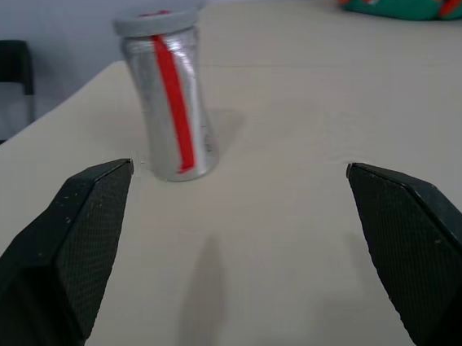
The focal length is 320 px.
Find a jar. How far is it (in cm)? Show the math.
Pixel: (169, 94)
Edge pixels: (156, 10), (174, 180)
Size in pixels = √((174 − 156)² + (180 − 10)²) = 171 px
Physical size ≈ 10.6 cm
Depth = focal length × physical size ÷ size in pixels = 320 × 10.6 ÷ 171 = 19.8 cm
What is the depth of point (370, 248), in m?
0.086
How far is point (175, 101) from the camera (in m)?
0.205
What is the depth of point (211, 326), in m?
0.131
